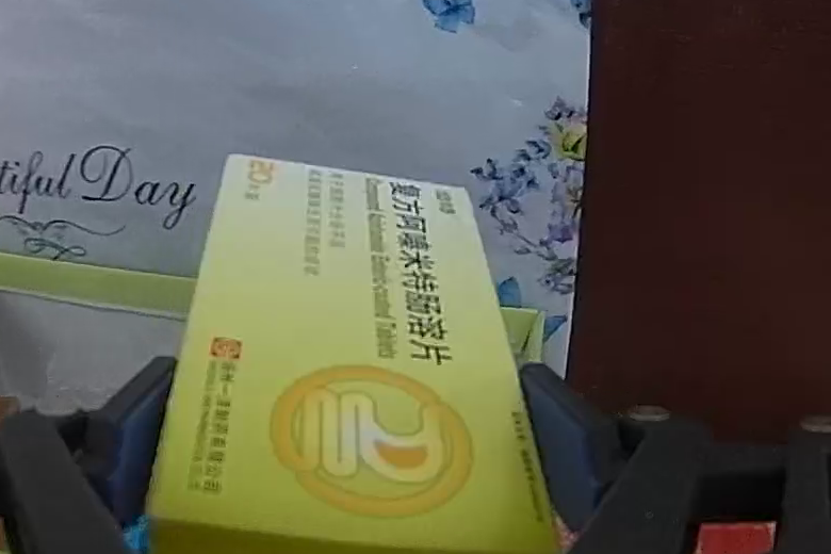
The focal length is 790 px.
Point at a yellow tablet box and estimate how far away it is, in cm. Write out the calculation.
Position in the image: (342, 302)
Opposite edges: (177, 370), (519, 388)
Size in the image = sqrt((519 - 177)^2 + (388 - 370)^2) = 342 px
Physical size: about 5.5 cm
Depth = focal length * physical size / size in the image = 790 * 5.5 / 342 = 12.7 cm
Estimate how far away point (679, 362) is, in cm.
30.5
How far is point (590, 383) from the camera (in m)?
0.319
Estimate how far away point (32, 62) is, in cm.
32.3
